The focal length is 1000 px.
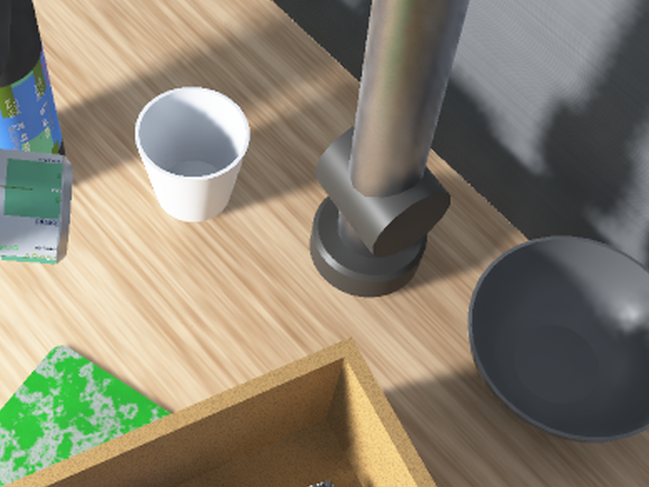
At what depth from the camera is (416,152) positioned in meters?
0.688

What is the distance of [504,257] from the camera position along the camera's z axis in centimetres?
79.3

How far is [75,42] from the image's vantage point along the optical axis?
93.3cm

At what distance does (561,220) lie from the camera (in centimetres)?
95.9

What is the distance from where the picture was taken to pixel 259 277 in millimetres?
828

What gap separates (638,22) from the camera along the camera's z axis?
76.1cm

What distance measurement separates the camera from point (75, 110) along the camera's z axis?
89.5cm

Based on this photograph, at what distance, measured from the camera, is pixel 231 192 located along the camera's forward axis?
84.3cm
